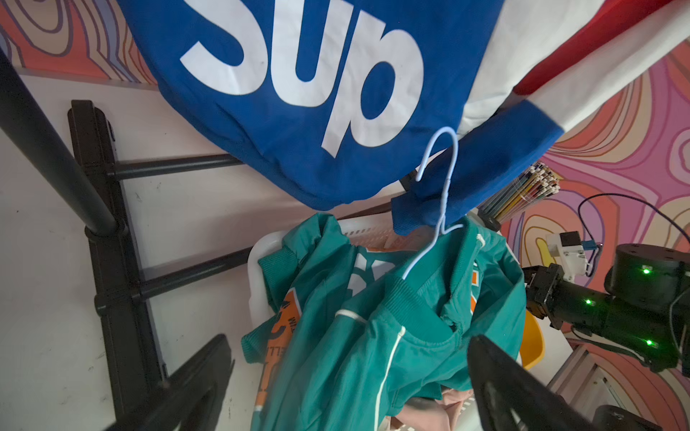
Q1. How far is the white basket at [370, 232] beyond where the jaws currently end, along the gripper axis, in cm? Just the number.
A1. 25.0

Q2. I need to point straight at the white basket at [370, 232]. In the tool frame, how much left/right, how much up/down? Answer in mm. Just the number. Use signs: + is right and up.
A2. +37, -103

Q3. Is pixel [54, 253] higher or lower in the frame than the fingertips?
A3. higher

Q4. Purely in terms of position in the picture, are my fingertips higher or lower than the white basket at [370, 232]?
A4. lower

